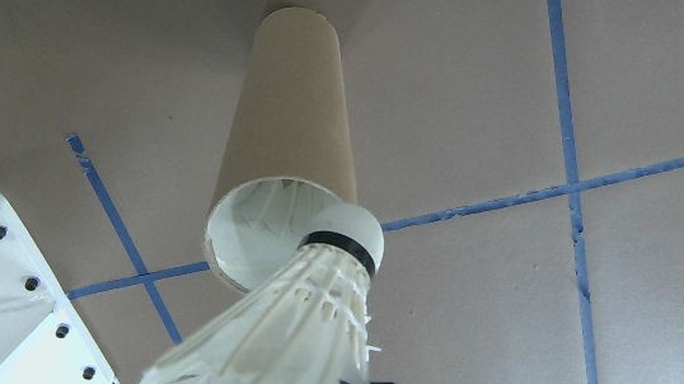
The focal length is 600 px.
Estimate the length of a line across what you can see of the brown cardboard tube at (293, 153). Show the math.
True span ≈ 6.1 cm
Endpoints: (229, 138), (354, 169)
Span in the image = √((354 − 229)² + (169 − 138)²) = 129 px
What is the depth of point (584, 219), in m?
0.537
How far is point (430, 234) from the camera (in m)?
0.541
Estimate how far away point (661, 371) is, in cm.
62.1
